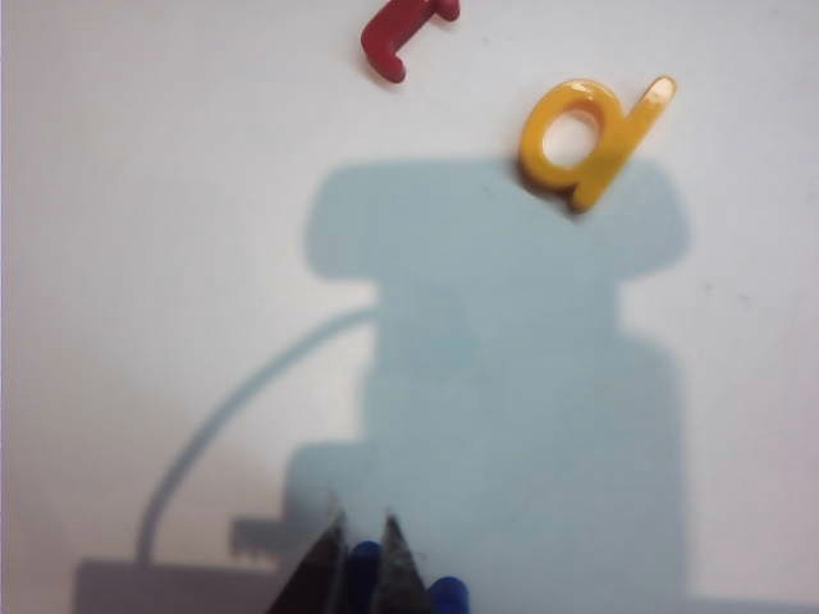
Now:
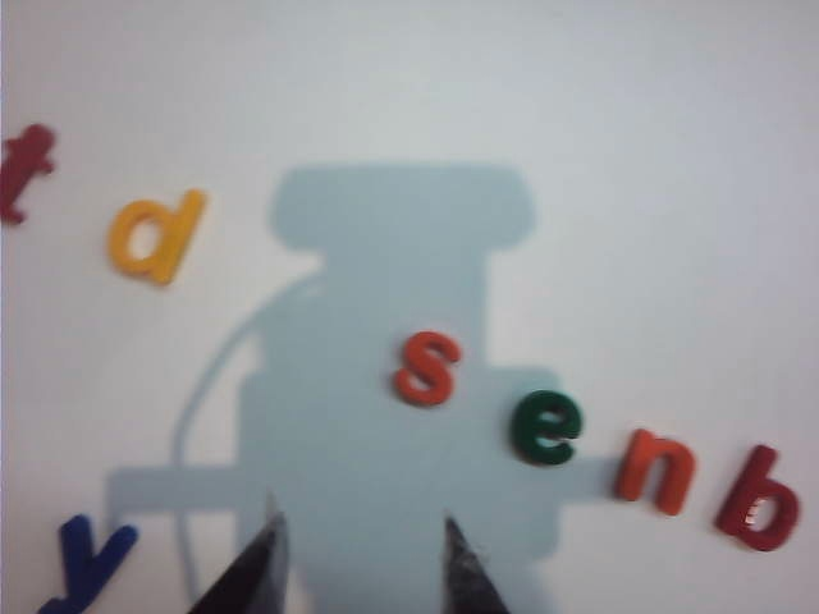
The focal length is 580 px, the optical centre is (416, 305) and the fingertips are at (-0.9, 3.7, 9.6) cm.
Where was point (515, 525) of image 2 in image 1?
out of view
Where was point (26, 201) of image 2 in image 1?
[409, 54]
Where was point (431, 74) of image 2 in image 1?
out of view
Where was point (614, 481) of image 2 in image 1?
out of view
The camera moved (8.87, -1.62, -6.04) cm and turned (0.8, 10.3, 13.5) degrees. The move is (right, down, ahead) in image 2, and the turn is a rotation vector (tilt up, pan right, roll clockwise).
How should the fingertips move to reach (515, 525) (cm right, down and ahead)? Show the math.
Same point in image 1: out of view, so can't triangulate
Depth by eye ≈ 19.5 cm
Right of the camera = (x - centre x) × depth / focal length = (515 - 416) × 19.5 / 580 = 3.3 cm
Down from the camera = (y - centre y) × depth / focal length = (525 - 305) × 19.5 / 580 = 7.4 cm
From the fingertips = (right, down, depth) - fingertips = (3.3, 7.4, 19.5) - (-0.9, 3.7, 9.6) = (4.2, 3.7, 9.9) cm
If I closed now, would that point be between the fingertips? no
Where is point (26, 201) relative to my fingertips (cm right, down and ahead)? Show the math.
Same point in image 1: (409, 54)
Lens distortion: small
With the camera's turn undone = (409, 54) rotated by (-0.8, -10.3, -13.5) degrees = (245, 78)
Shift in x = 245 - 26 = 219 px
Pixels from centre = 245 - 416 = -171 px
Depth = (focal length × move right - pixels from centre × move ahead) / shift = (580 × 8.87 - (-171) × (-6.04)) / 219 = (5144.6 - 1032.84) / 219 = 4111.76 / 219 = 18.8 cm
Right of the camera = (x - centre x) × depth / focal length = (26 - 416) × 18.8 / 580 = -12.6 cm
Down from the camera = (y - centre y) × depth / focal length = (201 - 305) × 18.8 / 580 = -3.4 cm
From the fingertips = (right, down, depth) - fingertips = (-12.6, -3.4, 18.8) - (-0.9, 3.7, 9.6) = (-11.7, -7.1, 9.2) cm
If I closed now, would that point be between the fingertips? no
